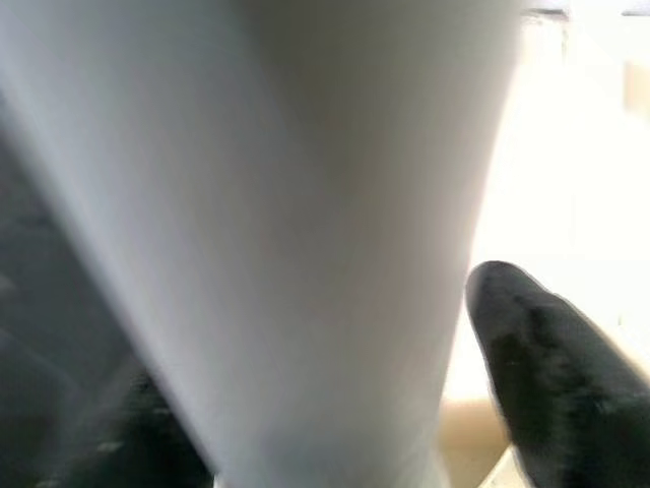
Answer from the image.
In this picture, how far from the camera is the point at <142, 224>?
The picture puts the point at <142, 224> at a depth of 5.4 centimetres.
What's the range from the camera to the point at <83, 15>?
By my estimate, the point at <83, 15> is 4.4 centimetres from the camera.
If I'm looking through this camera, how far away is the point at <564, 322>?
The point at <564, 322> appears at a camera distance of 6.6 centimetres.
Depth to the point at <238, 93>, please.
The distance from the camera to the point at <238, 93> is 4.5 centimetres.
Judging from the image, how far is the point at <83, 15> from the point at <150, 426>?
From the point at <83, 15> to the point at <150, 426> it is 5.5 centimetres.
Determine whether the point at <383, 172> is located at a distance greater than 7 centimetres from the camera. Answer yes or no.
no
